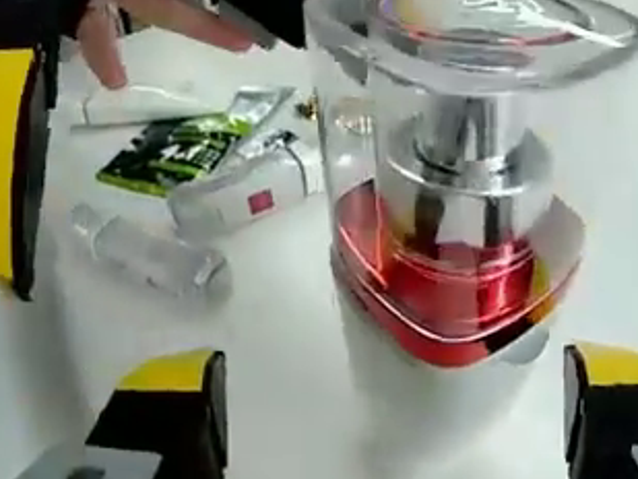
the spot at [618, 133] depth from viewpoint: 0.286 meters
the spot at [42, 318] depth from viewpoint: 0.232 meters
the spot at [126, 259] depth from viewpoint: 0.222 meters
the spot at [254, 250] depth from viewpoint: 0.253 meters
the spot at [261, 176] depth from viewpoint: 0.256 meters
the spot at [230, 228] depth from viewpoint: 0.261 meters
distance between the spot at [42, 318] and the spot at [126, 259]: 0.082 meters
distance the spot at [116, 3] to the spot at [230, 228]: 0.144 meters
